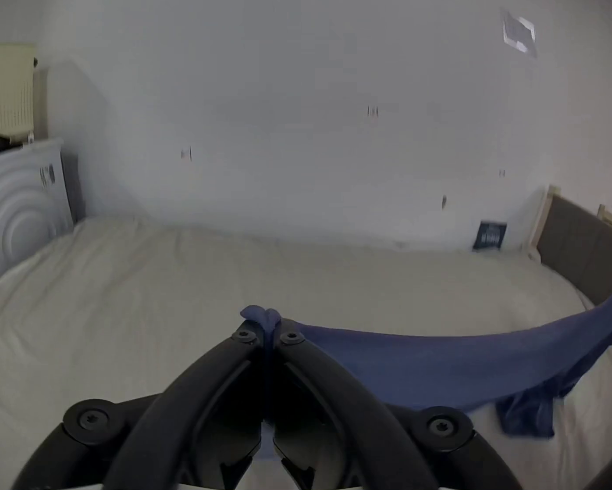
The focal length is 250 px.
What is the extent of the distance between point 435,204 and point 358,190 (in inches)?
12.67

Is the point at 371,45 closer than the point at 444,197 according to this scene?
Yes

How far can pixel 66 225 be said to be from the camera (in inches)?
30.03

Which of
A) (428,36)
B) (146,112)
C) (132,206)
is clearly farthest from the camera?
(132,206)

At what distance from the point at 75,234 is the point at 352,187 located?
100.7 centimetres

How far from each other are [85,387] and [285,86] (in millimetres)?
923

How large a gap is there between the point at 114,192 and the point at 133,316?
0.75 metres

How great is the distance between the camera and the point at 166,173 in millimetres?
824

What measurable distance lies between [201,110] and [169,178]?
0.963ft

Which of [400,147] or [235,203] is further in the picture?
[235,203]

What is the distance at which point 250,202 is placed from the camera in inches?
34.56

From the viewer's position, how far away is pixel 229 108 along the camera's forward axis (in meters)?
0.72

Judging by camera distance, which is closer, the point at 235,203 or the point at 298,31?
the point at 298,31

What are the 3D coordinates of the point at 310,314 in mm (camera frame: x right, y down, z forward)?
(11, 154, 542)

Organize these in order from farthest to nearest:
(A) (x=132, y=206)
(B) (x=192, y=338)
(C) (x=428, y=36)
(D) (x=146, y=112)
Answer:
(A) (x=132, y=206) > (D) (x=146, y=112) > (C) (x=428, y=36) > (B) (x=192, y=338)

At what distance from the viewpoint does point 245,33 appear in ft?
1.96

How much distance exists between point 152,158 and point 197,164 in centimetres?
20.1

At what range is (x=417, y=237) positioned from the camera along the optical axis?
0.94 metres

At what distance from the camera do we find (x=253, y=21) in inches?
22.62

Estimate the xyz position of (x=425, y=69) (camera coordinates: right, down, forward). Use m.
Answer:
(0.430, -0.568, 0.649)

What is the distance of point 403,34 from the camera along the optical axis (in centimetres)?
59.3

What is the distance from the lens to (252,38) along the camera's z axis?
60.6 centimetres

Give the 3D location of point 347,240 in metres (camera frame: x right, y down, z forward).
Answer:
(0.155, -0.014, 0.917)
